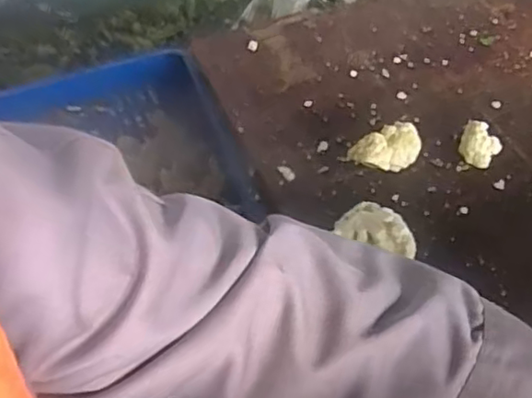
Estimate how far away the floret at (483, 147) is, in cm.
66.1
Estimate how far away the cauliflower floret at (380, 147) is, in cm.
65.4
